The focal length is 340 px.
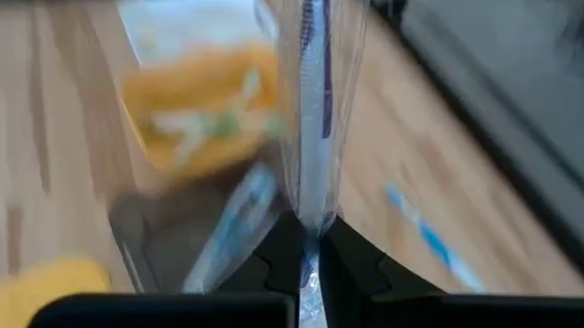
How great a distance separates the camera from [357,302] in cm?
6.4

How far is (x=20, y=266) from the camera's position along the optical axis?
0.321 meters

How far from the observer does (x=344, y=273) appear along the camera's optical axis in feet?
0.229

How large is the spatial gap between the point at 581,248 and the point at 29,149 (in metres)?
0.709

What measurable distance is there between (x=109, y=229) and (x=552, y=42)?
3073mm

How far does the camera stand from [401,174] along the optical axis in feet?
1.557

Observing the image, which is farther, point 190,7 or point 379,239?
point 190,7

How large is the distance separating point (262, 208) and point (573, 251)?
41.2cm

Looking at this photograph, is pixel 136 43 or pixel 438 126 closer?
pixel 136 43

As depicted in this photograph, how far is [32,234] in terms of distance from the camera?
1.111ft

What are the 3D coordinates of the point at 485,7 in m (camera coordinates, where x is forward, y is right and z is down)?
(2.562, 1.436, -1.165)

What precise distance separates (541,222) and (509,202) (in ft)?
0.151

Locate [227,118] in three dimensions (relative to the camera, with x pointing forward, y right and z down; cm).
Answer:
(43.7, -8.4, -6.0)

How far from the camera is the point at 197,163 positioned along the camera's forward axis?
0.419 metres

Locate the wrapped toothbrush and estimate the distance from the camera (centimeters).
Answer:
(310, 218), 9.8 centimeters

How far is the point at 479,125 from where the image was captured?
533 millimetres

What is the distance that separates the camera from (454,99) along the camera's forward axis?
559 mm
